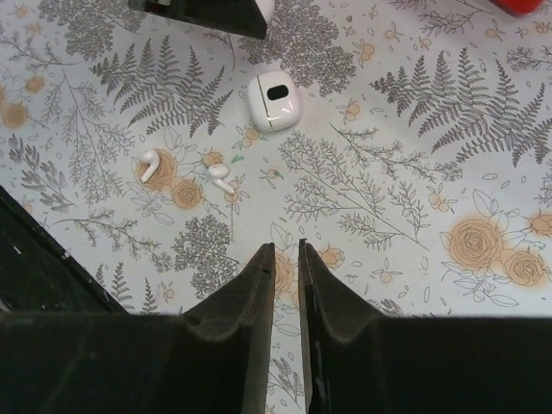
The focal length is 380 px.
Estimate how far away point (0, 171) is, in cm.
38.3
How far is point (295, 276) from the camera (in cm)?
32.2
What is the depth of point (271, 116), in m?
0.326
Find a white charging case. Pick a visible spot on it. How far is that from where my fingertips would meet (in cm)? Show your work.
Where the fingertips would meet: at (286, 252), depth ≈ 14.9 cm
White charging case: at (273, 100), depth ≈ 32.6 cm
Ahead = object depth - fingertip depth = 32.6 - 14.9 = 17.7 cm
Right of the fingertips ≈ -1.3 cm
Down from the fingertips ≈ -10.8 cm
Distance = √(ahead² + right² + down²) = √(17.7² + (-1.3)² + (-10.8)²) = 20.8 cm
